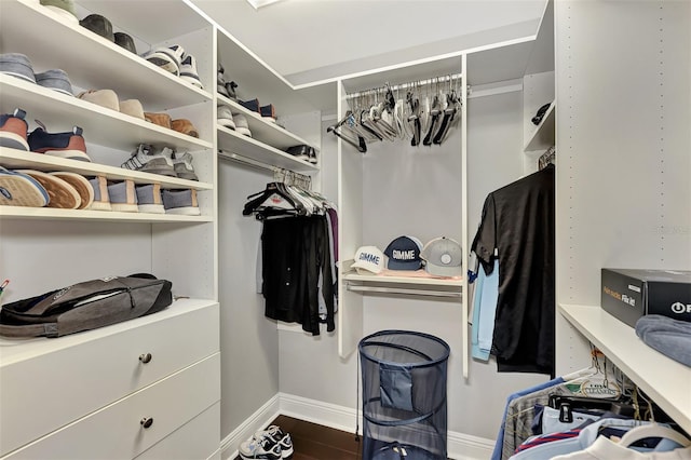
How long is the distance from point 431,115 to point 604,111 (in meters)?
0.76

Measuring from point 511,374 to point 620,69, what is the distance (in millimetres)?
1632

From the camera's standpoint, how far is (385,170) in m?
2.07

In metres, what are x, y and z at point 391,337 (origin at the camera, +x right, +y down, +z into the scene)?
(0.30, 0.69, 1.92)

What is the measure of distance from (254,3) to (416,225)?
1.57 metres

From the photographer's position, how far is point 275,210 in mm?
1810

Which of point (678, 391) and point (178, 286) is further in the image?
point (178, 286)

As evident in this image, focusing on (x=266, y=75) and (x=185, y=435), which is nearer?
(x=185, y=435)

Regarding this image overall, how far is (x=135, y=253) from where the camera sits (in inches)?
55.1

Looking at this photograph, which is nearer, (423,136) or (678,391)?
(678,391)

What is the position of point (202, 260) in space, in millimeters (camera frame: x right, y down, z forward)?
(-661, 142, 1371)

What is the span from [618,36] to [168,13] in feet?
5.44

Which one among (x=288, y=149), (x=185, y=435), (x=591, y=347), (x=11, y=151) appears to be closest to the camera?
(x=11, y=151)

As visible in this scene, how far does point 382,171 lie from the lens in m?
2.08

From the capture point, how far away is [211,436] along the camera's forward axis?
130 cm

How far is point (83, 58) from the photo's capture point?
103cm

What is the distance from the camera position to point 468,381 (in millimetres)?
1893

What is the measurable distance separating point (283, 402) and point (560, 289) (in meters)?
2.15

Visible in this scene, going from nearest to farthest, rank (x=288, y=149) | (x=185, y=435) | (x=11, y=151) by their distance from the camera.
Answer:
1. (x=11, y=151)
2. (x=185, y=435)
3. (x=288, y=149)

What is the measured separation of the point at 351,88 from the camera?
6.02 feet

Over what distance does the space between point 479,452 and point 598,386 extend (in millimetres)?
1319

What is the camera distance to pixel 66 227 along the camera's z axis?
1.15 m

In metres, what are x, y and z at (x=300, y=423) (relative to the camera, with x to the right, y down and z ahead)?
(-0.33, 1.44, 2.21)
